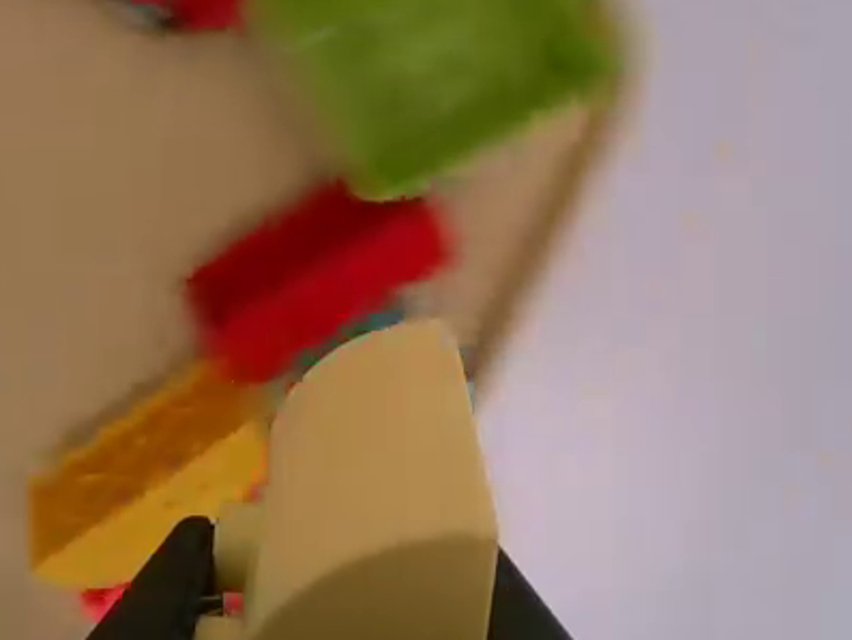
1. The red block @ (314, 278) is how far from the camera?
Approx. 19.7 cm
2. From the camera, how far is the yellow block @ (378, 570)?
Approx. 6.2 cm
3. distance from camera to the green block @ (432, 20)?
Approx. 20.1 cm
